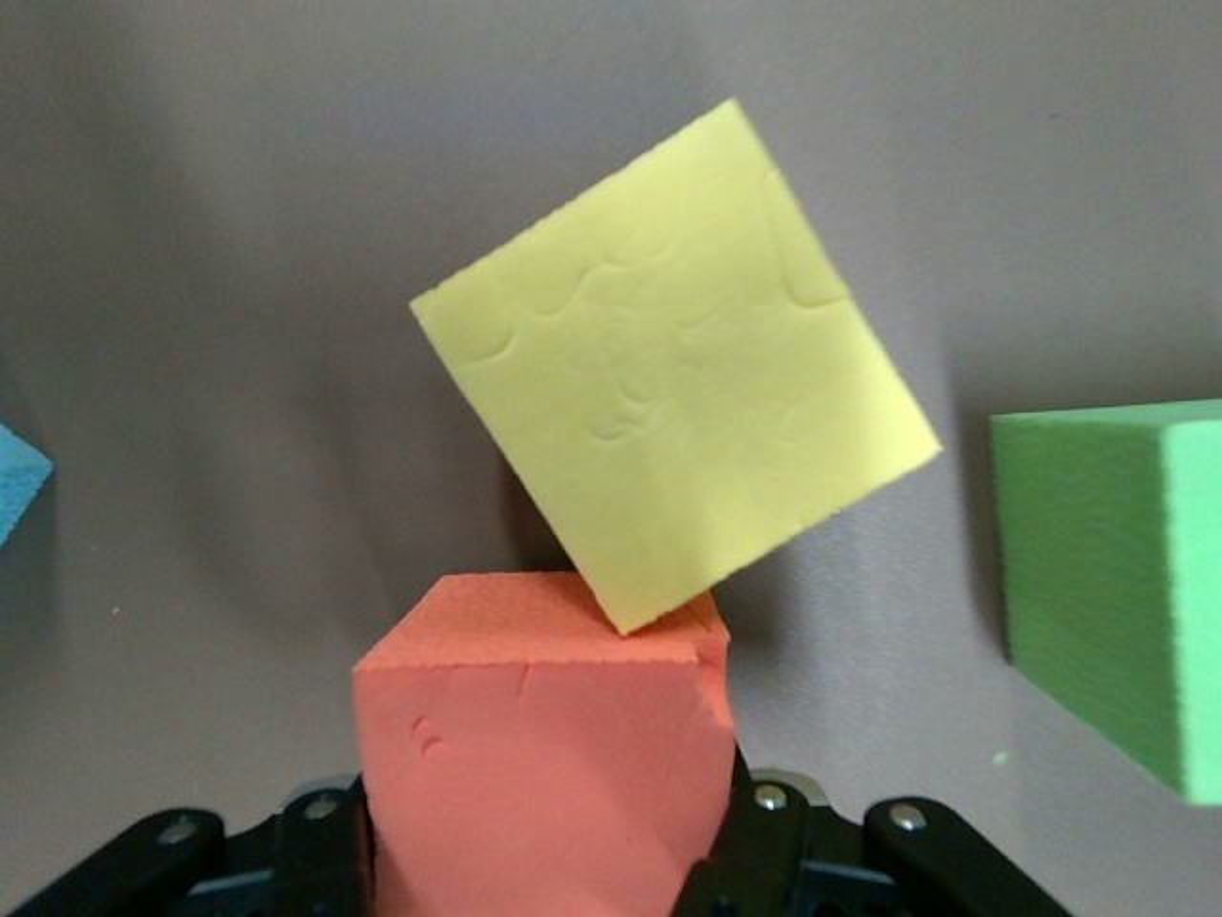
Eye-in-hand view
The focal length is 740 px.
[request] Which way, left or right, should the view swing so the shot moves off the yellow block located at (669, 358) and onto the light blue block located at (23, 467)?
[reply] Left
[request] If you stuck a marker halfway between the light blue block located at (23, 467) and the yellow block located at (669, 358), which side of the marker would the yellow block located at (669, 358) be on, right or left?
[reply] Right
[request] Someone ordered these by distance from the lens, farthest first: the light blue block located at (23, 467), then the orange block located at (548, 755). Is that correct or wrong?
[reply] Correct
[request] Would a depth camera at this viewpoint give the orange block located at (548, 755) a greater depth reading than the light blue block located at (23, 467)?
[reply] No
